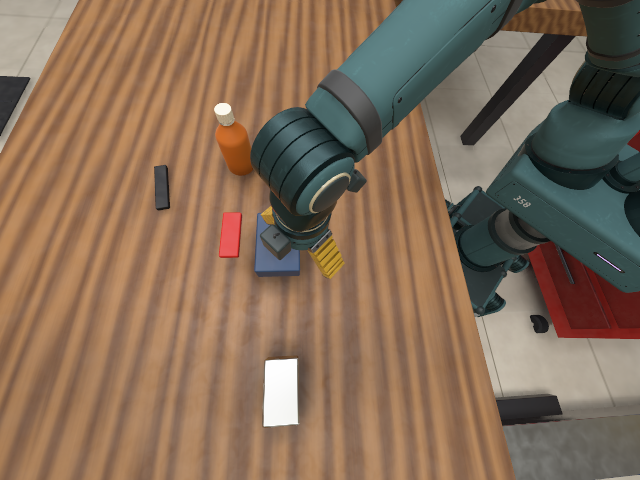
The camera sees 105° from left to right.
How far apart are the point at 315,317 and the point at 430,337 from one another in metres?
0.25

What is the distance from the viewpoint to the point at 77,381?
0.44m

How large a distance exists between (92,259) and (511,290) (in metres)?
1.90

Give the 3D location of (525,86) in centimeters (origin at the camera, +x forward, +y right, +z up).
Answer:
(140.4, 117.7, 88.0)

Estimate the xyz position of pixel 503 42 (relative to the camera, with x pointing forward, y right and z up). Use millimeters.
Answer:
(2352, 1762, 1896)

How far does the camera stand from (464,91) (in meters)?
2.06

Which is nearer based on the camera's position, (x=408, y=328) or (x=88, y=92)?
(x=408, y=328)

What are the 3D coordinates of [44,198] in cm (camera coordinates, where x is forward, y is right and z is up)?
(55.7, -62.6, 9.4)

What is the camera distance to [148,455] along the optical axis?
0.41m

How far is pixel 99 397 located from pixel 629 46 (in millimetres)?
954

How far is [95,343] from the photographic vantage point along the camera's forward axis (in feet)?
1.52

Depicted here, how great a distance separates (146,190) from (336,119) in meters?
0.59

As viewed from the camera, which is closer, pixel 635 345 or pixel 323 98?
pixel 323 98

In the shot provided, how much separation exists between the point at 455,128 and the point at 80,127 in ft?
7.12

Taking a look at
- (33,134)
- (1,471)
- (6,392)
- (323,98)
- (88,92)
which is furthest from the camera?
(88,92)

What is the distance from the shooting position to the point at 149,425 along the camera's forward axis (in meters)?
0.43

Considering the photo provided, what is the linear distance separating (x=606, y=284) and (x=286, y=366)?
1.42 metres

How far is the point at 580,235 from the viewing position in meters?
0.54

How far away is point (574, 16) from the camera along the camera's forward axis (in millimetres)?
1044

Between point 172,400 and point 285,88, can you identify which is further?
point 285,88

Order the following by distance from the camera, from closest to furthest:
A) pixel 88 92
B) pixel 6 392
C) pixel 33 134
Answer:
1. pixel 6 392
2. pixel 33 134
3. pixel 88 92

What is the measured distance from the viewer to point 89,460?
0.40 meters

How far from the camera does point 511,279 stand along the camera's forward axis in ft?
4.88
